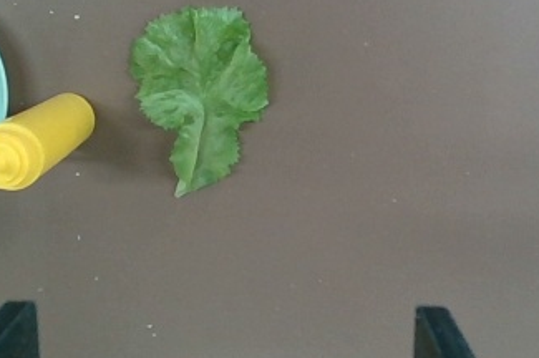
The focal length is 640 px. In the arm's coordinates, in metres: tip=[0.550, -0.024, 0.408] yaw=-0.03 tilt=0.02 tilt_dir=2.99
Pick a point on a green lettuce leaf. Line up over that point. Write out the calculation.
Green lettuce leaf: at (198, 72)
Where the gripper would land: (269, 102)
Error right in the picture ≈ -0.061 m
Error up in the picture ≈ 0.028 m
Picture right, in the arm's axes = (cos(yaw), sin(yaw)) = (cos(-0.03), sin(-0.03)) = (1.000, -0.030)
Picture up, in the arm's axes = (-sin(yaw), cos(yaw)) = (0.030, 1.000)
Move = error right * picture right + error up * picture up = -0.061 * (1.000, -0.030) + 0.028 * (0.030, 1.000) = (-0.060, 0.030) m
New position = tip + move = (0.550, -0.024) + (-0.060, 0.030) = (0.490, 0.006) m
Distance to move = sqrt((-0.060)^2 + 0.030^2) = 0.067 m
Lined up before moving (within 0.02 m)? 0.067 >= 0.02, so no
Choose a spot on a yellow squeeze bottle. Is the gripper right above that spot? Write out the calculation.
Yellow squeeze bottle: at (22, 146)
Where the gripper would land: (269, 102)
Error right in the picture ≈ -0.162 m
Error up in the picture ≈ -0.008 m
Picture right, in the arm's axes = (cos(yaw), sin(yaw)) = (cos(-0.03), sin(-0.03)) = (1.000, -0.030)
Picture up, in the arm's axes = (-sin(yaw), cos(yaw)) = (0.030, 1.000)
Move = error right * picture right + error up * picture up = -0.162 * (1.000, -0.030) + (-0.008) * (0.030, 1.000) = (-0.162, -0.003) m
New position = tip + move = (0.550, -0.024) + (-0.162, -0.003) = (0.388, -0.027) m
Distance to move = sqrt((-0.162)^2 + (-0.003)^2) = 0.162 m
Lined up (within 0.02 m)? 0.162 >= 0.02, so no
